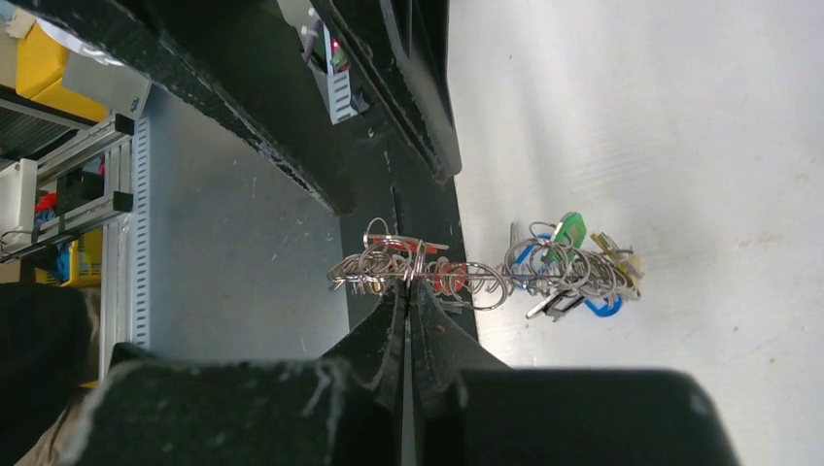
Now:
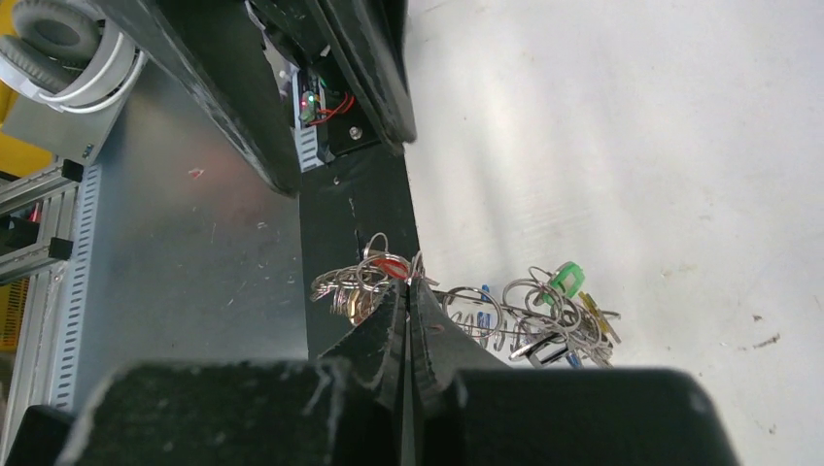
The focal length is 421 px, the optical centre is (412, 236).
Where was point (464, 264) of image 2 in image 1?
[505, 226]
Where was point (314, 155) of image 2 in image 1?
[347, 104]
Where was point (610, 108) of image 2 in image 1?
[690, 37]
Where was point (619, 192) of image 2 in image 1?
[691, 145]
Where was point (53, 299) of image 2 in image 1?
[123, 248]
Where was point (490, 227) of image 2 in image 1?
[535, 185]
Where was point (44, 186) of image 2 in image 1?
[103, 140]
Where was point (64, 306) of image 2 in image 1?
[132, 255]
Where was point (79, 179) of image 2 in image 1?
[131, 132]
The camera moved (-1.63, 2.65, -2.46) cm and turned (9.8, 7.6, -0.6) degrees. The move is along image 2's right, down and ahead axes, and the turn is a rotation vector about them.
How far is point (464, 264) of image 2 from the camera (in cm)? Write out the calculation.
In image 1: (505, 226)
Lens distortion: small
Without the rotation = (505, 226) rotated by (-9.8, -7.6, 0.6) degrees = (448, 299)
Disparity in y = 299 - 264 = 35 px
Pixels from centre = 299 - 236 = 63 px
Depth = (focal length · move down - pixels from centre · move ahead) / disparity = (421 · 2.65 - 63 · (-2.46)) / 35 = (1115.65 - (-154.98)) / 35 = 1270.63 / 35 = 36.3 cm
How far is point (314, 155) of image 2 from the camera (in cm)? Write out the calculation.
In image 1: (347, 104)
Lens distortion: small
Without the rotation = (347, 104) rotated by (-9.8, -7.6, 0.6) degrees = (293, 176)
Disparity in x = 293 - 314 = -21 px
Pixels from centre = 293 - 412 = -119 px
Depth = (focal length · move right - pixels from centre · move ahead) / disparity = (421 · (-1.63) - (-119) · (-2.46)) / (-21) = (-686.23 - 292.74) / (-21) = -978.97 / (-21) = 46.6 cm
